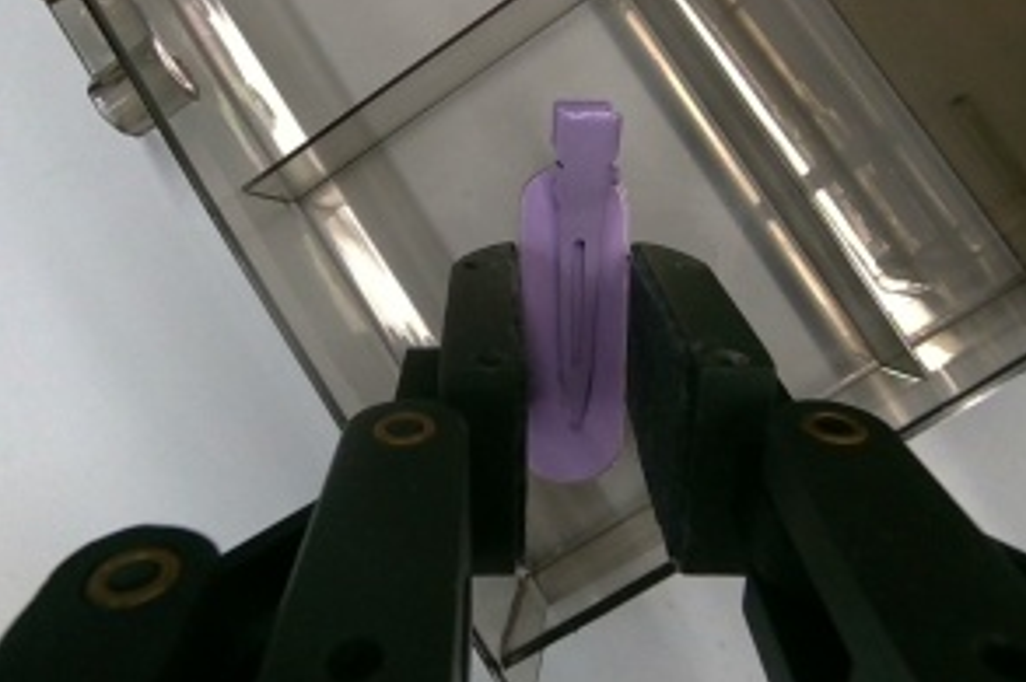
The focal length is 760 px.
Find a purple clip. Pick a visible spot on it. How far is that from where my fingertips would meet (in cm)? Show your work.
Where the fingertips would meet: at (573, 313), depth ~ 11.2 cm
Purple clip: at (572, 204), depth ~ 9.3 cm
Forward = object depth - fingertip depth = 9.3 - 11.2 = -1.9 cm
Right of the fingertips ~ -0.2 cm
Down from the fingertips ~ -1.4 cm
Distance = sqrt(forward**2 + right**2 + down**2) = sqrt((-1.9)**2 + (-0.2)**2 + (-1.4)**2) = 2.4 cm
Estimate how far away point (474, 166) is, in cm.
12.2
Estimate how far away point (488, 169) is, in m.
0.122
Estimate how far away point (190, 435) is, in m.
0.128
